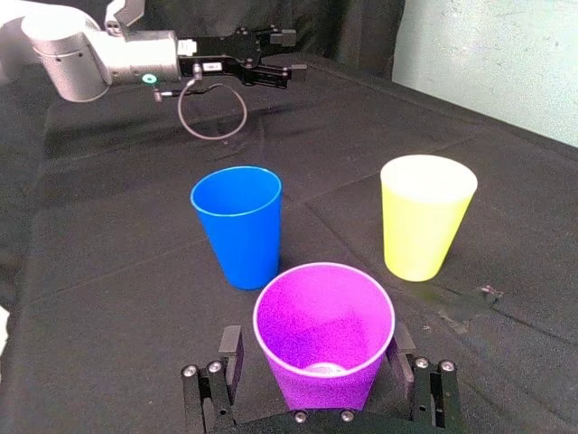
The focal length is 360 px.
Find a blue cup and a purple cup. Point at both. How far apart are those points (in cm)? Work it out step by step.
Blue cup: pixel (236, 201), depth ~ 28.6 cm
Purple cup: pixel (323, 316), depth ~ 18.9 cm
Offset in the image plane ~ 9.1 cm
Depth offset = 28.6 - 18.9 = 9.7 cm
Total distance = sqrt(offset in the image plane**2 + depth offset**2) = sqrt(9.1**2 + 9.7**2) = 13.3 cm
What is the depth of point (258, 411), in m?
0.21
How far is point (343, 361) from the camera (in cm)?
19.8
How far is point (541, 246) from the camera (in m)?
0.30
